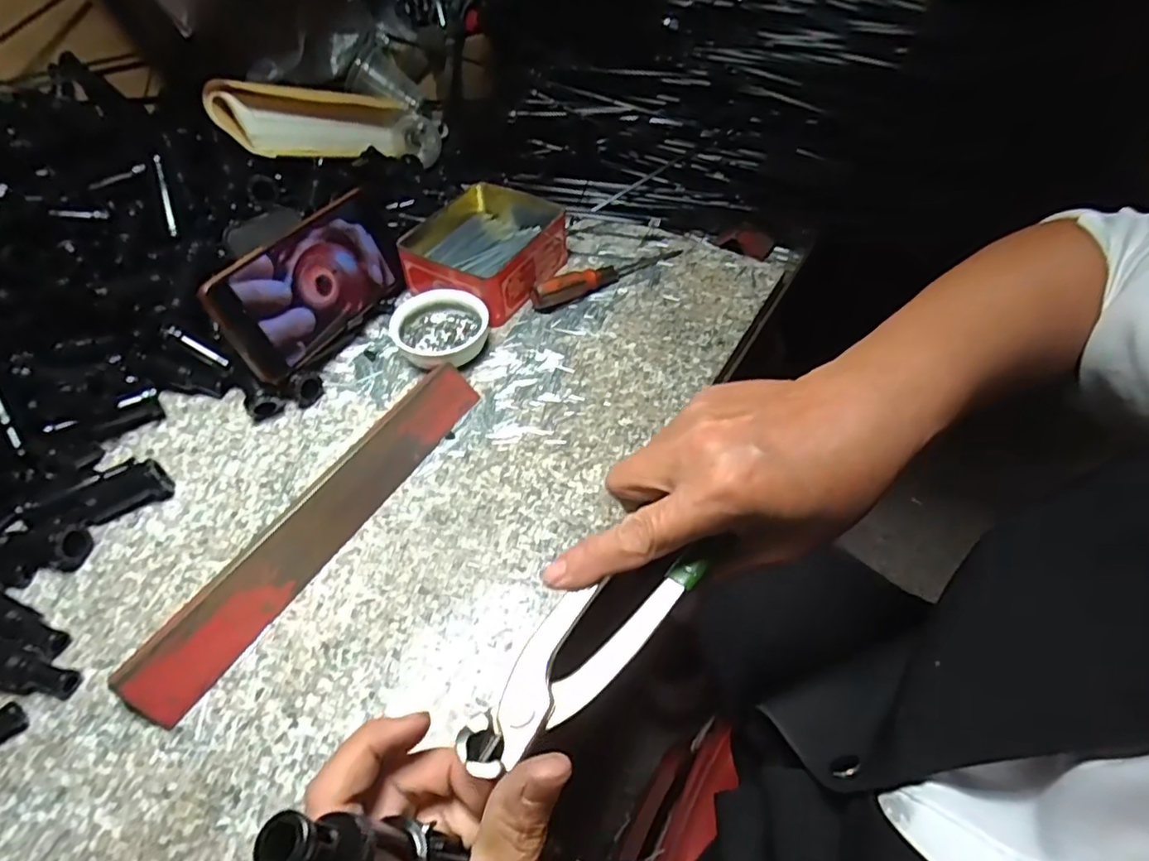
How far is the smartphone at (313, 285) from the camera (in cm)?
44.9
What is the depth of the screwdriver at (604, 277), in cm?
51.6
